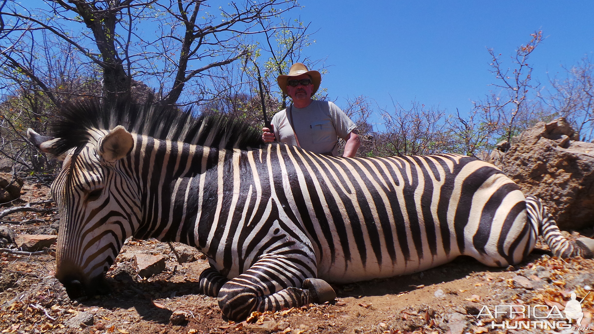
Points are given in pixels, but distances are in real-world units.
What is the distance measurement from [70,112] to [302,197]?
90.5 inches

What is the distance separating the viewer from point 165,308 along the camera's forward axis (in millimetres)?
2703

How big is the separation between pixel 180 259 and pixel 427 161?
316 cm

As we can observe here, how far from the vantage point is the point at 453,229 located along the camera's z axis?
3.03 metres

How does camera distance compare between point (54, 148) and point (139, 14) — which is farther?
point (139, 14)

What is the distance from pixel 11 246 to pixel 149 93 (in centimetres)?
243

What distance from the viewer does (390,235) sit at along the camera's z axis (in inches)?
117

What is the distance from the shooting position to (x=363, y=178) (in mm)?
3141

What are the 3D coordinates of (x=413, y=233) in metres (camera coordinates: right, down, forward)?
(1.10, 0.62, 2.99)

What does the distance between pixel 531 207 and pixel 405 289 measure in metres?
1.57

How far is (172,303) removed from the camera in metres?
2.82

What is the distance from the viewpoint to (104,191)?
2.68 meters

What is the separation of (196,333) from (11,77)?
569 cm

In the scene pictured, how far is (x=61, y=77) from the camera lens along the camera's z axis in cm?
802

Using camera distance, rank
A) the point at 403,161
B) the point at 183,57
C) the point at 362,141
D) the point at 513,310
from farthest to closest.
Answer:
the point at 362,141 → the point at 183,57 → the point at 403,161 → the point at 513,310

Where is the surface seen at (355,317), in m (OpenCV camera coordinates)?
(0.43, 1.11, 2.34)

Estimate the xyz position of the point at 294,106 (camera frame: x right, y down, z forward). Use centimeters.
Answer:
(-5, -100, 522)

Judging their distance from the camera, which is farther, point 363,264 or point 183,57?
point 183,57

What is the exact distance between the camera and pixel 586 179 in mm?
3922

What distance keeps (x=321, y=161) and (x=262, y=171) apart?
25.6 inches

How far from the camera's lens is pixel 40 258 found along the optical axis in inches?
136

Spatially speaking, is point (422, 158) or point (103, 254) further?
point (422, 158)

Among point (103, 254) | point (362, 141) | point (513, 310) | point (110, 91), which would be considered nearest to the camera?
point (513, 310)
